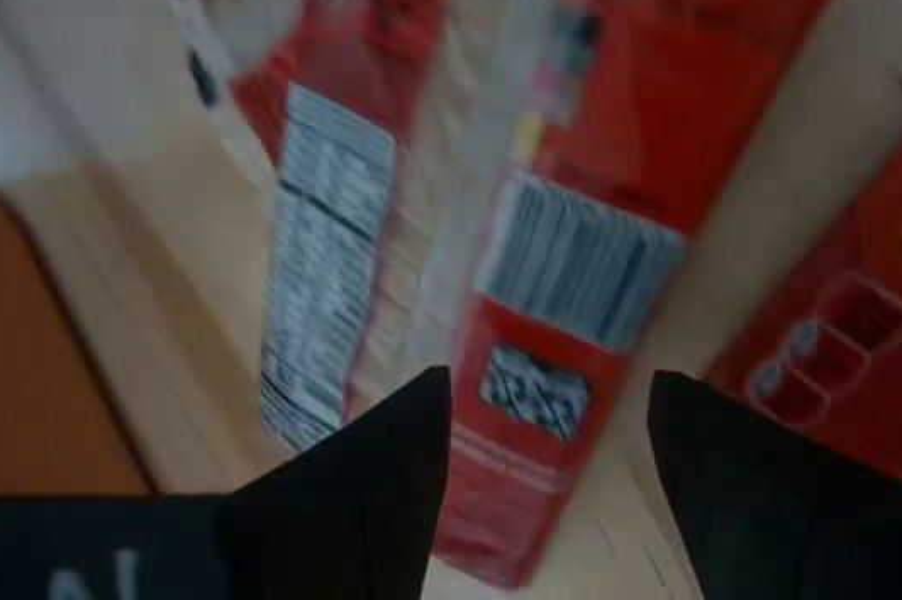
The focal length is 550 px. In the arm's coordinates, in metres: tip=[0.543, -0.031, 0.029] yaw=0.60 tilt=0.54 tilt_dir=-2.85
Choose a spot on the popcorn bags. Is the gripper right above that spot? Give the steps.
Popcorn bags: at (575, 244)
Spot straight below the gripper: (581, 378)
Offset right in the picture ≈ 0.000 m
Offset up in the picture ≈ 0.029 m
Picture right, in the arm's axes = (cos(yaw), sin(yaw)) = (cos(0.60), sin(0.60)) = (0.825, 0.565)
Picture up, in the arm's axes = (-sin(yaw), cos(yaw)) = (-0.565, 0.825)
Move = offset right · picture right + offset up · picture up = 0.000 · (0.825, 0.565) + 0.029 · (-0.565, 0.825) = (-0.016, 0.024) m
Goal = tip + move = (0.543, -0.031) + (-0.016, 0.024) = (0.527, -0.007) m
Distance to move = √((-0.016)² + 0.024²) = 0.029 m
Lined up (within 0.02 m)? 0.029 ≥ 0.02, so no
